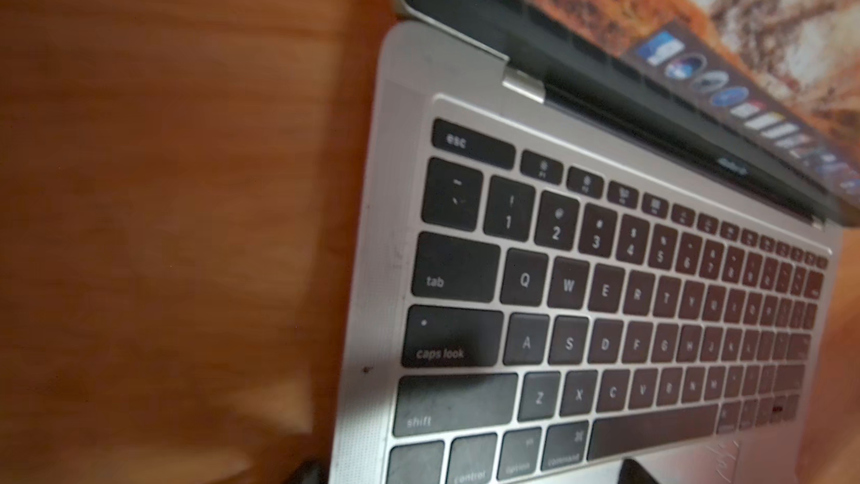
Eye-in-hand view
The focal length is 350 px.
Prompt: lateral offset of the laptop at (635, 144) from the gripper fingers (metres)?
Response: I'd say 0.060 meters to the right.

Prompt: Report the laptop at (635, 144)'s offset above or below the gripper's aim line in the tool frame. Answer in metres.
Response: Nudge it 0.072 meters up.

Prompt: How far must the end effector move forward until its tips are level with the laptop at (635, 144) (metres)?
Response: 0.070 meters in the pointing direction.

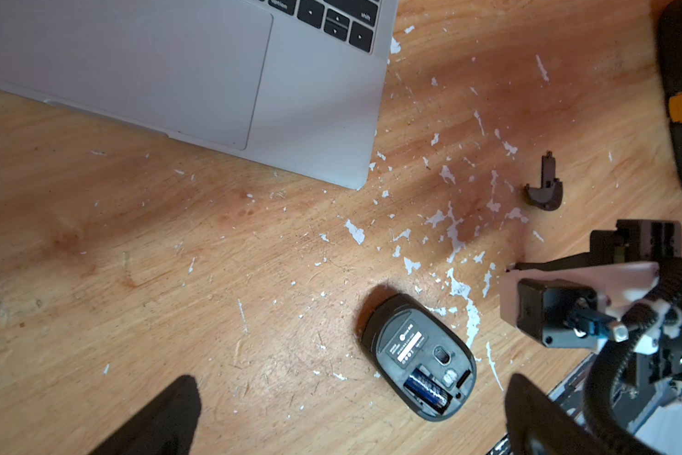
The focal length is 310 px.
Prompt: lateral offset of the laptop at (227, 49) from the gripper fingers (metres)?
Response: I'd say 0.074 meters to the left.

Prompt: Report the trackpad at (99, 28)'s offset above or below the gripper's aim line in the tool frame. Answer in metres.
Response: Nudge it 0.097 meters up.

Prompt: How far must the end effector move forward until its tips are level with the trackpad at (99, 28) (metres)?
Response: 0.126 meters in the pointing direction.

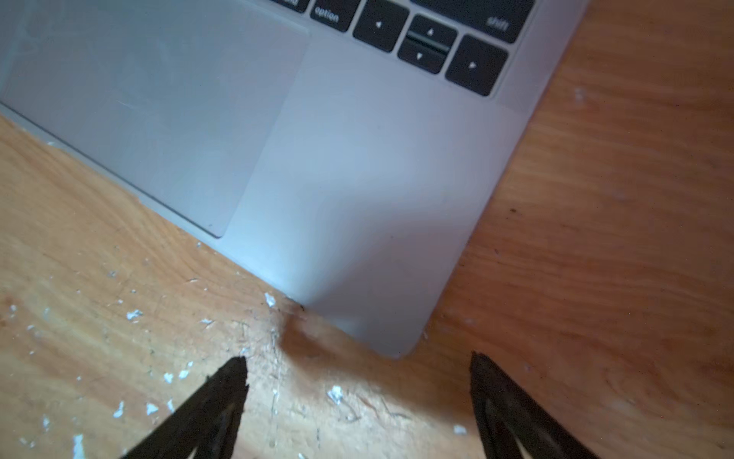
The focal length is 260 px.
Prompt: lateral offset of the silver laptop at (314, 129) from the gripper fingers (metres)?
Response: I'd say 0.020 meters to the left.

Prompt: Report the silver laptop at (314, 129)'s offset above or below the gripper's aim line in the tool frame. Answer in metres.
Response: Nudge it 0.073 meters up.

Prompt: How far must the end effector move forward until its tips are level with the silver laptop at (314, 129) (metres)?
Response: 0.049 meters in the pointing direction.

